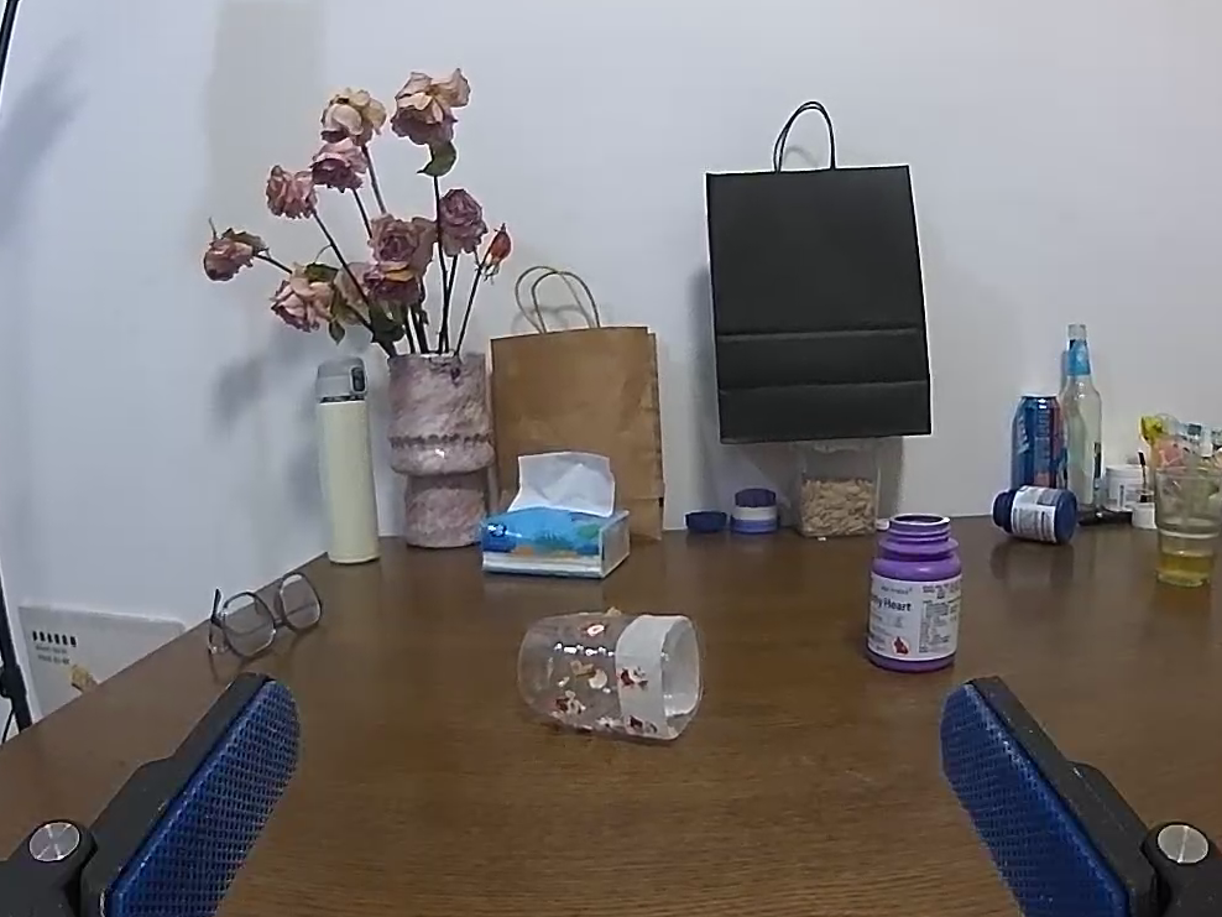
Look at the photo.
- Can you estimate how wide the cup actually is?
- ~7.1 cm.
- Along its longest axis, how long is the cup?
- ~10.8 cm.
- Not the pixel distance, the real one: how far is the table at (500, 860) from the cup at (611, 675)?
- ~12.7 cm.
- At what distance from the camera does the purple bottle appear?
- ~46.6 cm.
